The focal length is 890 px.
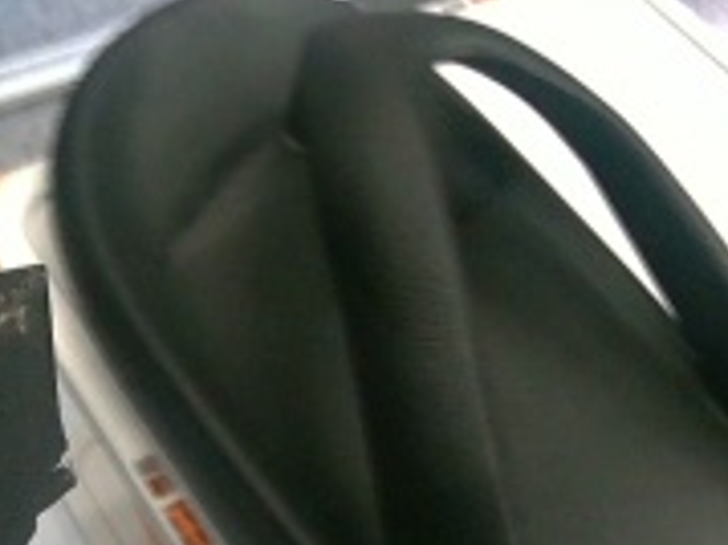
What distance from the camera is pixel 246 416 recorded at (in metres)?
0.17

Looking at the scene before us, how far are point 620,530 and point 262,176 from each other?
110mm

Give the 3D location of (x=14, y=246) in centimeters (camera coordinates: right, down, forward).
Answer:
(-8.4, -0.6, 20.8)

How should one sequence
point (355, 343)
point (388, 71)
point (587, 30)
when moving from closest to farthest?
point (355, 343), point (388, 71), point (587, 30)

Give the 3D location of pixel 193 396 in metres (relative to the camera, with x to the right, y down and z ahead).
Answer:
(-0.033, 0.024, 0.170)

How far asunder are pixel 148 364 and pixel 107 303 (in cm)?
1.8

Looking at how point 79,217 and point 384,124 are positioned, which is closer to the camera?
point 384,124

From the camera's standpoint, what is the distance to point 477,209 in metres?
0.21

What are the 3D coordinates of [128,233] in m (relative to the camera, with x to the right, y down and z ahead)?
(-0.052, -0.008, 0.191)

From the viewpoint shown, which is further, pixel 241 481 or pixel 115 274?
pixel 115 274

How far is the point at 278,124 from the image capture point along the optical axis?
8.70 inches

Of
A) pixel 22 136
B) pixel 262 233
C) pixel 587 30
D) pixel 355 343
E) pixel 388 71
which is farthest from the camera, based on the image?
pixel 22 136

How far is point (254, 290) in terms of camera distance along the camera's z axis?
0.19 m

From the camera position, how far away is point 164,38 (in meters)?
0.23

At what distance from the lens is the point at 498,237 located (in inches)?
8.27

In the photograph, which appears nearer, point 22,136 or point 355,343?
point 355,343

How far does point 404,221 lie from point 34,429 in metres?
0.08

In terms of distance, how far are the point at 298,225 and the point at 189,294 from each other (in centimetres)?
3.1

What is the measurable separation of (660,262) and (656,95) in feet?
0.43

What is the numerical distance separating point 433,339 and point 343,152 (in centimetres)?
4.0

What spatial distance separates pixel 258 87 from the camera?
0.23 meters

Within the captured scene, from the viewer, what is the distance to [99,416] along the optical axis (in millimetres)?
188

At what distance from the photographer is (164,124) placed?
8.32 inches
